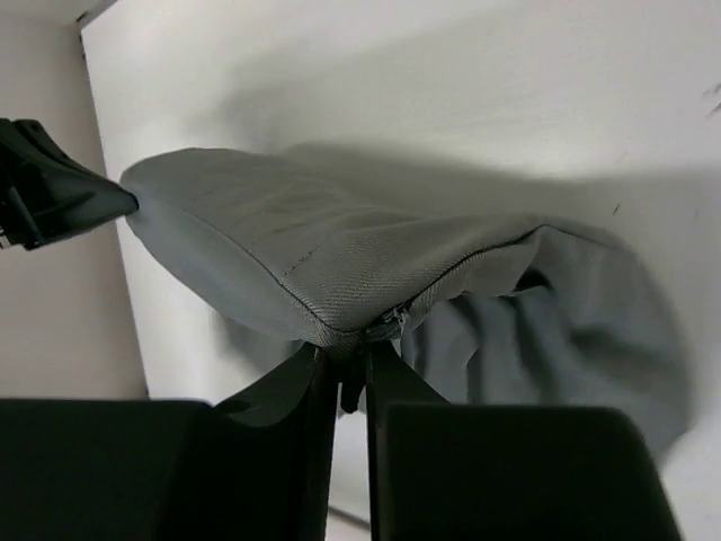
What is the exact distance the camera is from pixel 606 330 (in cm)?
31.0

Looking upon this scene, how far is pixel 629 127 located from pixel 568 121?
0.041 meters

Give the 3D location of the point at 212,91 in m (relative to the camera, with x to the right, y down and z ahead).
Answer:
(-0.197, -0.218, 0.547)

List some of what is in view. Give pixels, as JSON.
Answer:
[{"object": "clothing", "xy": [282, 248]}]

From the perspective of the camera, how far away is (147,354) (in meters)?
0.770

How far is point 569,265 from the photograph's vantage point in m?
0.300

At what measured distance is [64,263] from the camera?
0.739 m

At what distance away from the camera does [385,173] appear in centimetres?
41.9

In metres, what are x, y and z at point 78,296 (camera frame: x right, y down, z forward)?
(-0.507, 0.051, 0.759)

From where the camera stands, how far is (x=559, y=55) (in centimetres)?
31.7

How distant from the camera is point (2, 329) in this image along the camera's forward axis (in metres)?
0.675

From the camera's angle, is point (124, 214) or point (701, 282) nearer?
point (701, 282)

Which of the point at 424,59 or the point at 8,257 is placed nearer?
the point at 424,59

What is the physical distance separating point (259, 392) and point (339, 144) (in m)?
0.390

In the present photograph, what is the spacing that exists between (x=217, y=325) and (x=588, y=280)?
1.620 ft

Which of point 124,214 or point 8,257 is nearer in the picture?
point 124,214

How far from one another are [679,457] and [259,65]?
0.532 m

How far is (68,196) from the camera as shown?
35.0 cm
